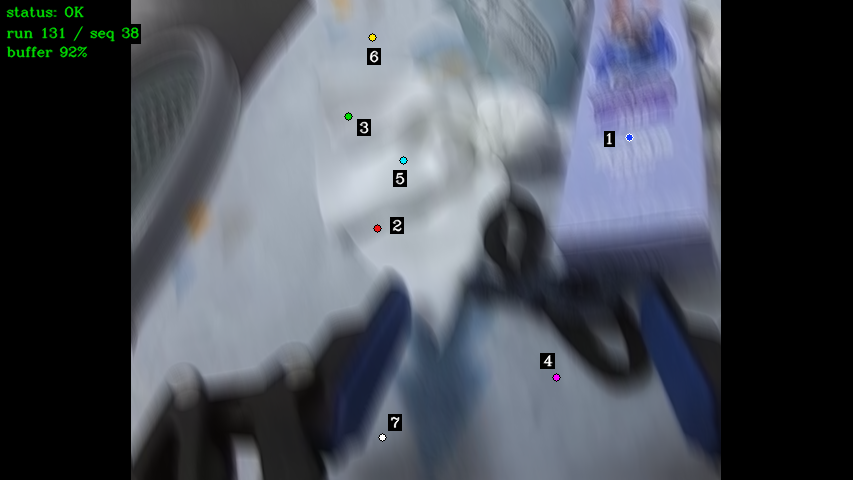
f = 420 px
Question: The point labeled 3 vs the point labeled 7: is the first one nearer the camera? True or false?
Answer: False.

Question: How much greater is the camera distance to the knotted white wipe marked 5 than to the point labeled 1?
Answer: 4.6 centimetres.

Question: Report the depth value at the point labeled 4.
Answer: 11.8 centimetres.

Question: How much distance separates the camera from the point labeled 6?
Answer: 22.7 centimetres.

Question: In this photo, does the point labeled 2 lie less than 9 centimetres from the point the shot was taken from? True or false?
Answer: False.

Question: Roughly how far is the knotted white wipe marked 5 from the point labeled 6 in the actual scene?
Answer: 11.8 centimetres.

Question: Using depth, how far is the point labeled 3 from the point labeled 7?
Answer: 11.5 centimetres.

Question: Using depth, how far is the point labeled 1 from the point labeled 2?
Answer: 9.3 centimetres.

